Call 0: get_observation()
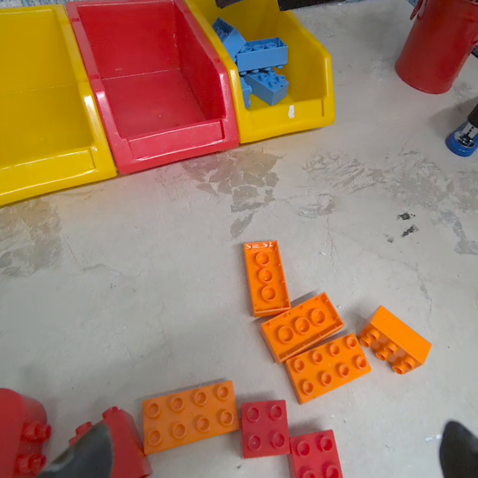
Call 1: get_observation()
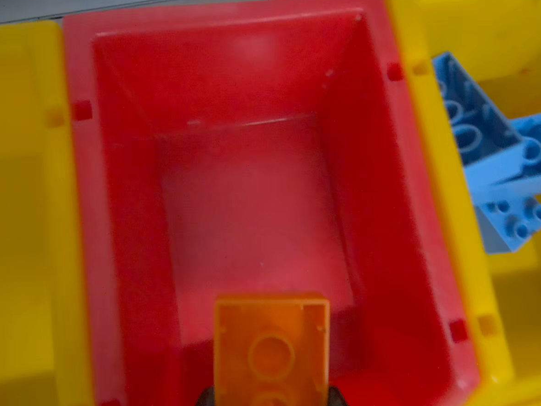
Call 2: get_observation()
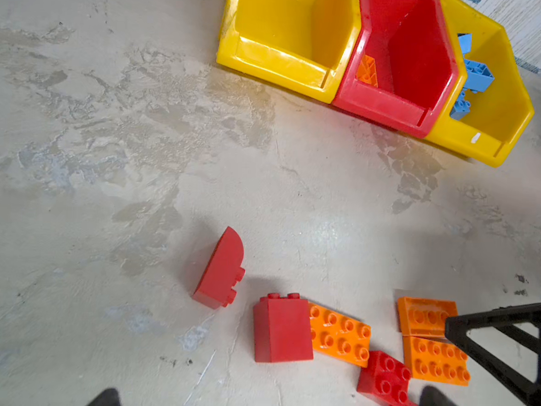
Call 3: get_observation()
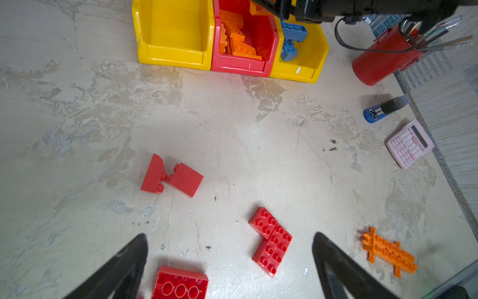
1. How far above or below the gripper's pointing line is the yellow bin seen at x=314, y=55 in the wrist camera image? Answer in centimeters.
Moving 8.6 centimeters up aligns it.
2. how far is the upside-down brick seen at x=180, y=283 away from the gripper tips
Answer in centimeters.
The upside-down brick seen at x=180, y=283 is 16.8 centimeters away.
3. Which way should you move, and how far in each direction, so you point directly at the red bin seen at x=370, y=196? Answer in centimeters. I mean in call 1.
4.7 centimeters to the right and 3.5 centimeters up to line up with the red bin seen at x=370, y=196.
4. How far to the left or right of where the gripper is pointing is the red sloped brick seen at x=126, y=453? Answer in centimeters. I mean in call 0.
Best guess: 8.7 centimeters to the left.
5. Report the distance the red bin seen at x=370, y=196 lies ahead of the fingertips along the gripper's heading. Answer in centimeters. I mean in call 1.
Around 6.8 centimeters forward.
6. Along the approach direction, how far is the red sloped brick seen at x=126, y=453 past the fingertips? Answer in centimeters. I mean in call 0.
6.6 centimeters from the fingertips.
